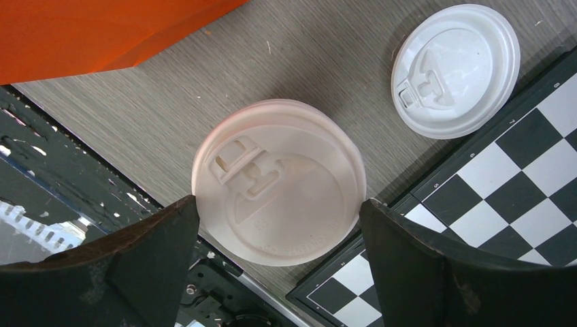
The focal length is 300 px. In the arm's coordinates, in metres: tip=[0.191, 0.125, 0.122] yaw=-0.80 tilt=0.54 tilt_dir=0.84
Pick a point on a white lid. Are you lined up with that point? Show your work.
White lid: pixel (455, 69)
Going straight down, the gripper lands at: (278, 202)
Error right in the picture ~ 0.128 m
Error up in the picture ~ 0.063 m
Picture right, in the arm's axes = (cos(yaw), sin(yaw)) = (cos(-0.80), sin(-0.80)) = (0.697, -0.717)
Picture up, in the arm's axes = (-sin(yaw), cos(yaw)) = (0.717, 0.697)
Move = error right * picture right + error up * picture up = 0.128 * (0.697, -0.717) + 0.063 * (0.717, 0.697) = (0.134, -0.048) m
Goal = tip + move = (0.191, 0.125) + (0.134, -0.048) = (0.325, 0.077) m
Distance to move = sqrt(0.134**2 + (-0.048)**2) = 0.142 m
Lined up (within 0.02 m)? 0.142 >= 0.02, so no
